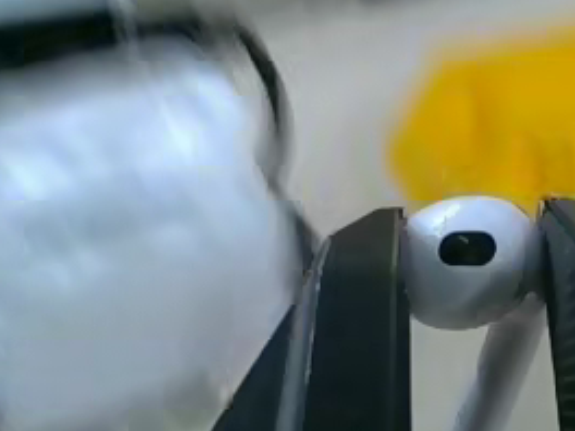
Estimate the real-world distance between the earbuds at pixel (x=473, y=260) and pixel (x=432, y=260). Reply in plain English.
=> They're about 0.005 m apart.
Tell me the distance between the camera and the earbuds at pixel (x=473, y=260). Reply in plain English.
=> It's 0.094 m away.
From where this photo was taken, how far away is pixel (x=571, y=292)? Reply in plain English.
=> About 0.079 m.
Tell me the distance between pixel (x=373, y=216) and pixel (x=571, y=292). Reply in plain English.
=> approx 0.024 m
